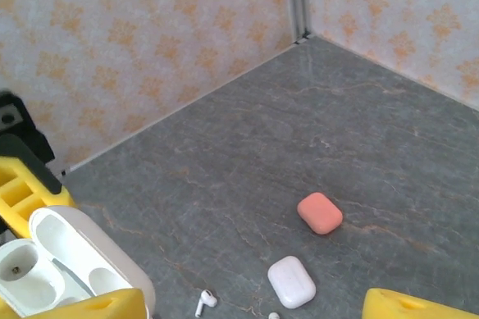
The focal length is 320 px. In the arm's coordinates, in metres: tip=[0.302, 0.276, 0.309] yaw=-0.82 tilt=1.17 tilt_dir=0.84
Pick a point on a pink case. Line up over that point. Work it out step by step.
Pink case: at (320, 212)
Going straight down, the gripper lands: below the picture
Gap right in the picture ≈ 0.032 m
Gap up in the picture ≈ 0.213 m
Picture right, in the arm's axes = (cos(yaw), sin(yaw)) = (cos(-0.82), sin(-0.82)) = (0.682, -0.731)
Picture up, in the arm's axes = (-sin(yaw), cos(yaw)) = (0.731, 0.682)
Move = gap right × picture right + gap up × picture up = 0.032 × (0.682, -0.731) + 0.213 × (0.731, 0.682) = (0.178, 0.122) m
Goal = tip + move = (0.302, 0.276) + (0.178, 0.122) = (0.480, 0.398) m
Length of the move = √(0.178² + 0.122²) = 0.216 m
Lined up already (within 0.02 m)? 0.216 ≥ 0.02, so no
